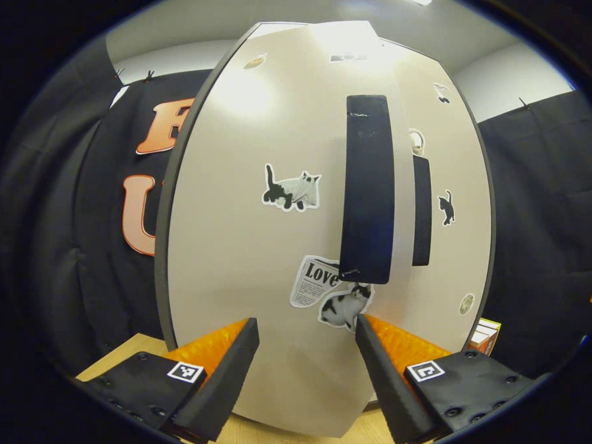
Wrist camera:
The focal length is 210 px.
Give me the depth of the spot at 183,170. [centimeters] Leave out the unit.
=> 19.7
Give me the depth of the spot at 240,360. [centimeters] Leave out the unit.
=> 9.7
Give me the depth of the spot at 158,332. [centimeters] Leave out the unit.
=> 63.9
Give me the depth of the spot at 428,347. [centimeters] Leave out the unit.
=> 8.0
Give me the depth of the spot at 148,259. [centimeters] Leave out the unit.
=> 65.2
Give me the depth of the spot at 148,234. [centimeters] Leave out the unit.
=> 65.4
